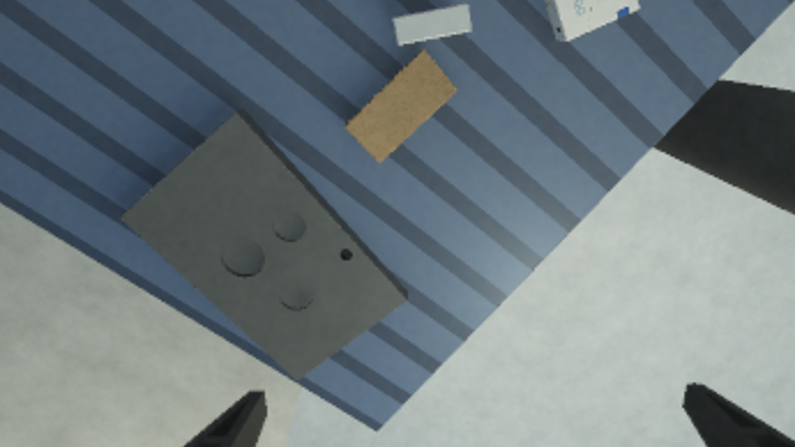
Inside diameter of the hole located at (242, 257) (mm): 32
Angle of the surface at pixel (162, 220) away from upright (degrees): 90
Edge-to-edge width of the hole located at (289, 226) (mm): 23
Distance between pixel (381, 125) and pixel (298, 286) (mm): 134
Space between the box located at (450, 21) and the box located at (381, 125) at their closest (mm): 6
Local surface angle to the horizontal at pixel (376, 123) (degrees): 0
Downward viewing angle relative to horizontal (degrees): 71
